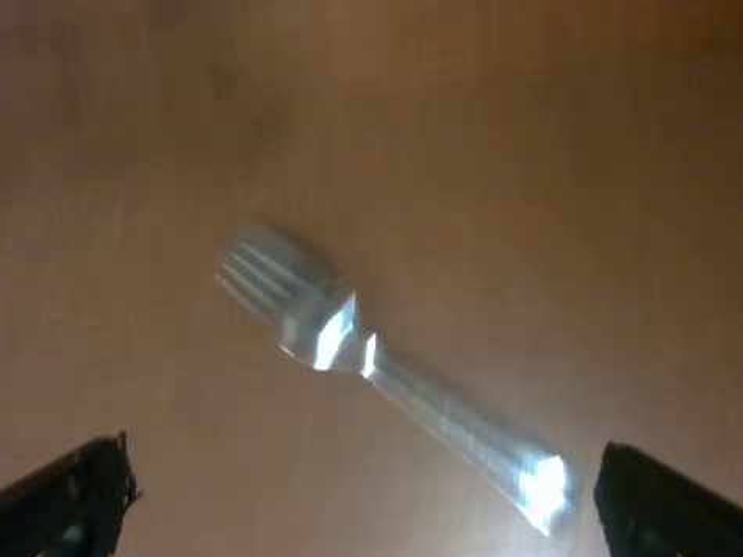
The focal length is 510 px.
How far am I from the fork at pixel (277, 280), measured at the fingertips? 126 millimetres
